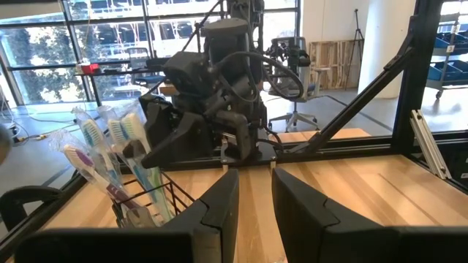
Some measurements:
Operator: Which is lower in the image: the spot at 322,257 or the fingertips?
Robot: the spot at 322,257
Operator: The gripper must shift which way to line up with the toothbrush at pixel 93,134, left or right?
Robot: left
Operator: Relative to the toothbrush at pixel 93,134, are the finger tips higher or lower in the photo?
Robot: lower
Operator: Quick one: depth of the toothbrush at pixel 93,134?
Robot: ~26.3 cm
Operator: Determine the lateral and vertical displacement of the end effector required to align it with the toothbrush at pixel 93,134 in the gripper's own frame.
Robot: 17.0 cm left; 3.6 cm down
